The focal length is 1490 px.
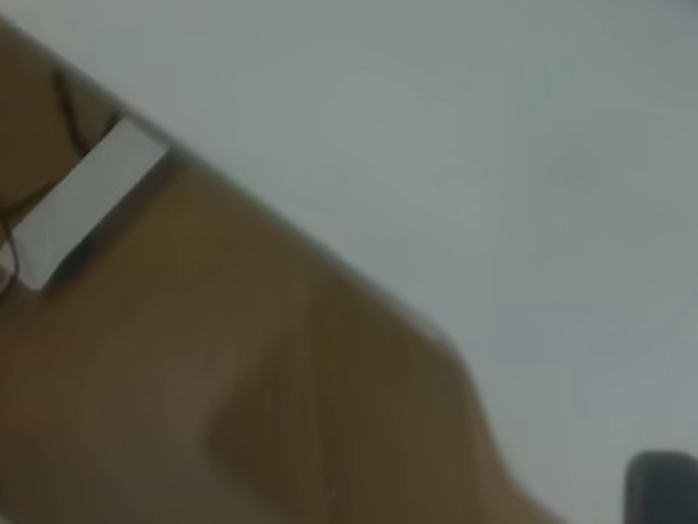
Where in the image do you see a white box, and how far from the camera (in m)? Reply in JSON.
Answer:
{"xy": [79, 206], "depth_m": 1.388}

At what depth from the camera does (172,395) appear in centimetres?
131.4

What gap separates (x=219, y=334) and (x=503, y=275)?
2.905 ft

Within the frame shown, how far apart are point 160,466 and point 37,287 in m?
0.208

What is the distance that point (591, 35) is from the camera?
0.482 metres

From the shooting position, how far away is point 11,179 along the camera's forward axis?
142.7 cm

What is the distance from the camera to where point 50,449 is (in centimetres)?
131.6

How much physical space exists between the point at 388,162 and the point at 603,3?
9.0cm

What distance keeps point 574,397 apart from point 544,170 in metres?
0.075

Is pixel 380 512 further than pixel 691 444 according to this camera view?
Yes

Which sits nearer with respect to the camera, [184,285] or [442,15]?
[442,15]

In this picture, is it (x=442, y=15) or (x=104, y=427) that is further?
(x=104, y=427)

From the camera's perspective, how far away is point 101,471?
4.263 ft

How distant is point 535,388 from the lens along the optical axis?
0.443 metres

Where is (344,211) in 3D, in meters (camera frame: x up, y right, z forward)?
(0.016, -0.002, 0.475)

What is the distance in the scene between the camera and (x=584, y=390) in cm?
44.0

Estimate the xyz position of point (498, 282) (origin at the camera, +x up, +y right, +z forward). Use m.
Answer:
(-0.007, 0.046, 0.457)

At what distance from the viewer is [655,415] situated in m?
0.433
